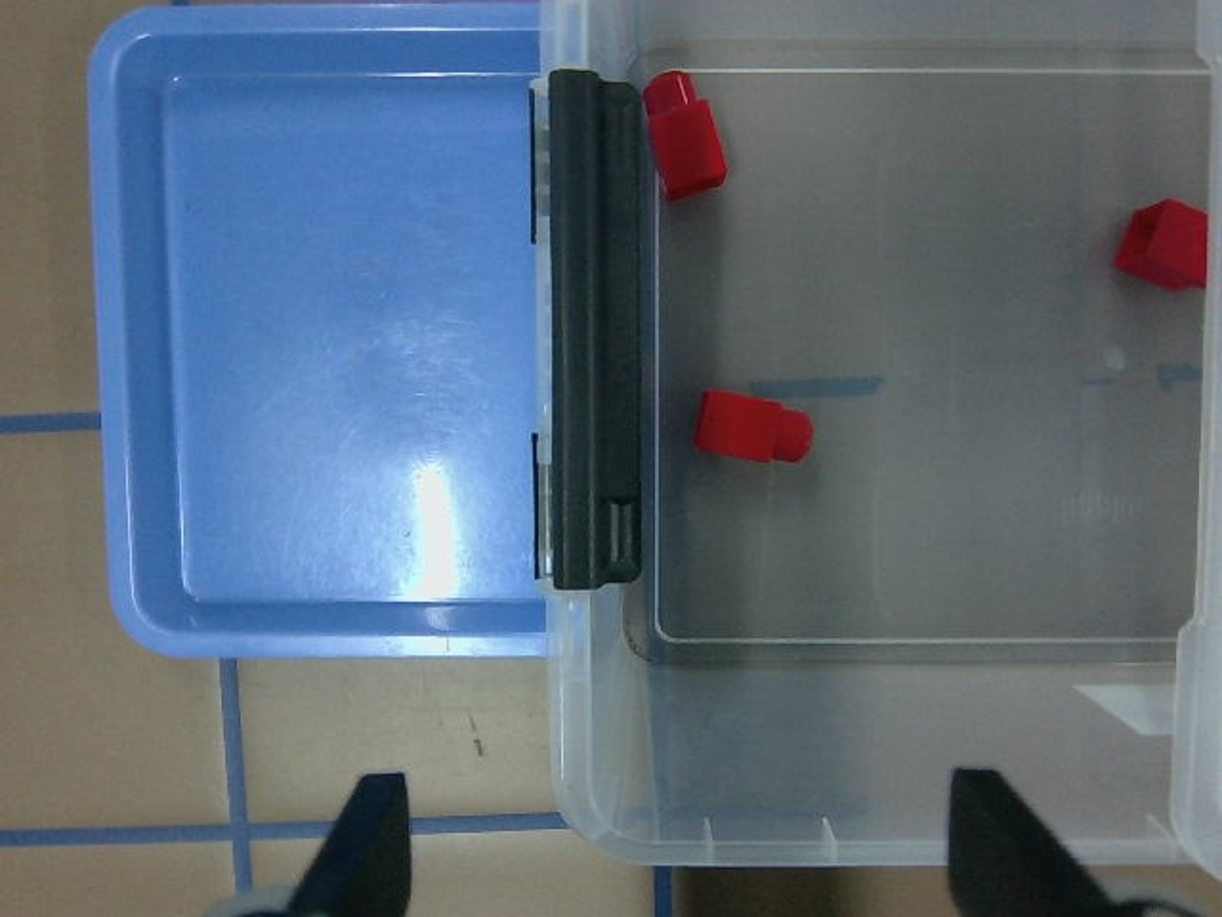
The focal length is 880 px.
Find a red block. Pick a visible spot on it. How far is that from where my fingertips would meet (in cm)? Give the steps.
Where the fingertips would meet: pixel (684, 779), depth ≈ 16.0 cm
Red block: pixel (1165, 247), depth ≈ 44.9 cm
Ahead = object depth - fingertip depth = 44.9 - 16.0 = 28.9 cm
Right of the fingertips ≈ 26.7 cm
Down from the fingertips ≈ -16.6 cm
Straight-line distance = sqrt(ahead^2 + right^2 + down^2) = sqrt(28.9^2 + 26.7^2 + (-16.6)^2) = 42.7 cm
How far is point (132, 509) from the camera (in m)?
0.465
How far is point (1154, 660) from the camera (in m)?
0.489
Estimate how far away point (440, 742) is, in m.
0.499
